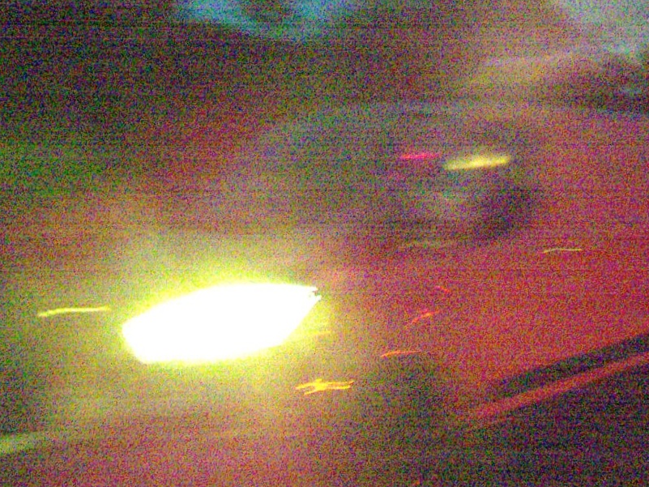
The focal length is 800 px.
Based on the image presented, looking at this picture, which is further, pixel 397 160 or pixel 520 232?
pixel 397 160

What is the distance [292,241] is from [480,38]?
28140 millimetres

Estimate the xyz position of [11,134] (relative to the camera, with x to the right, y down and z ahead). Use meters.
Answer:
(-5.96, -2.03, 15.64)

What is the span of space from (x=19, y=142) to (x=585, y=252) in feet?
43.5

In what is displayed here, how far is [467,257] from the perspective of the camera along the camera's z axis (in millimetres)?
3854

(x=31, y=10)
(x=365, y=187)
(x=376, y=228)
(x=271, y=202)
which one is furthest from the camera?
(x=31, y=10)

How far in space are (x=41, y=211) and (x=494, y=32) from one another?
56.3 ft

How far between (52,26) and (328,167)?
13.3 meters

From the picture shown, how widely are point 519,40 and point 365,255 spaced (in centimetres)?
2261

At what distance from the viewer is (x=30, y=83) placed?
1656 centimetres

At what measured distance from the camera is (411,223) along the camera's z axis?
3867mm

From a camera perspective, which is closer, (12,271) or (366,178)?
(366,178)

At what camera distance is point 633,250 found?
456cm

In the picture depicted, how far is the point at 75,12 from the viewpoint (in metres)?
17.7

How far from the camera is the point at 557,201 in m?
4.67

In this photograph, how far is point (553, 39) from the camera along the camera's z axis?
81.8 feet

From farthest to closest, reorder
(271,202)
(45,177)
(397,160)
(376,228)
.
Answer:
(45,177), (397,160), (271,202), (376,228)

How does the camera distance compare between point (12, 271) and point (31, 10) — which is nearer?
point (12, 271)

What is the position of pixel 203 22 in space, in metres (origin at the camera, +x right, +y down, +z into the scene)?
(-4.86, -8.68, 32.53)

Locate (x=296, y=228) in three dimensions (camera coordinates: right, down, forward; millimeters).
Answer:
(-138, -77, 4288)

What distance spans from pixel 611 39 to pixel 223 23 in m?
25.2

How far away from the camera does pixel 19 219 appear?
13.1 m

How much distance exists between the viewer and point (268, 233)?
4394 mm
